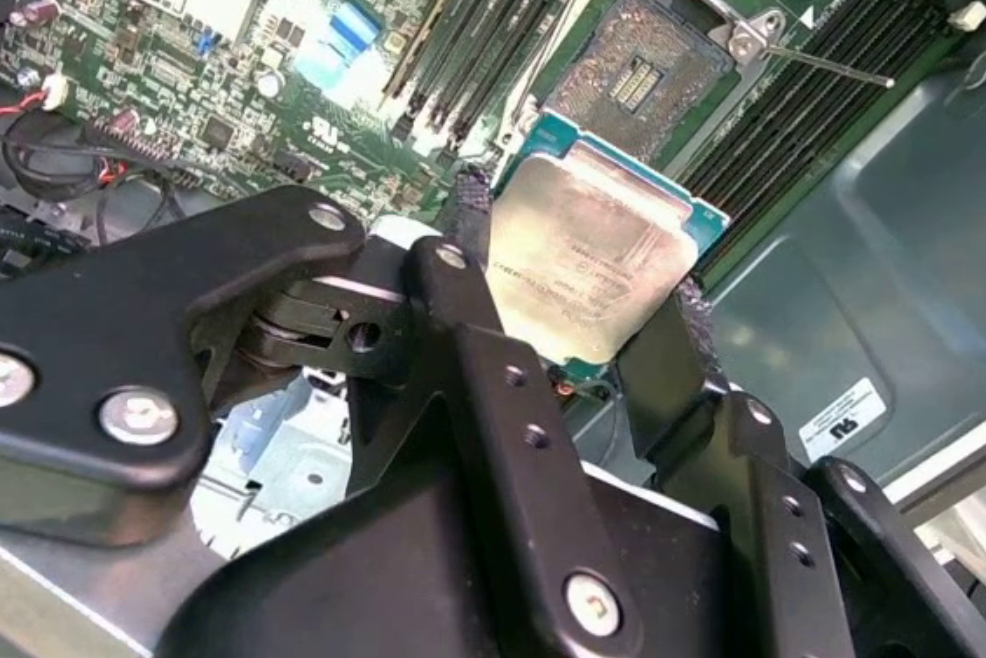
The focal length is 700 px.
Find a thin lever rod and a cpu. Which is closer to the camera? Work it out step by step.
Thin lever rod: pixel (835, 68), depth ≈ 25.6 cm
Cpu: pixel (597, 243), depth ≈ 14.0 cm
Depths: 14.0 < 25.6
Closer to the camera: cpu
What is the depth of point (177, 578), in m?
0.06
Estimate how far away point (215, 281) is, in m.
0.08
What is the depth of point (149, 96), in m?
0.28
